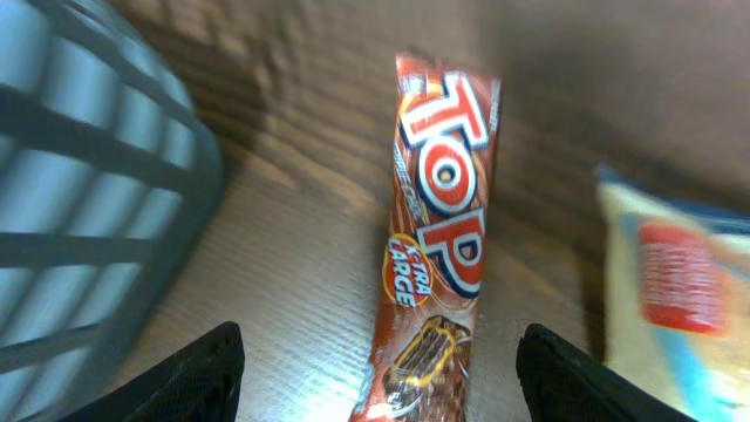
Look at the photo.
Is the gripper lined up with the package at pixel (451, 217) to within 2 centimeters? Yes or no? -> no
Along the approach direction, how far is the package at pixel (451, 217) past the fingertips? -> I'd say 73 millimeters.
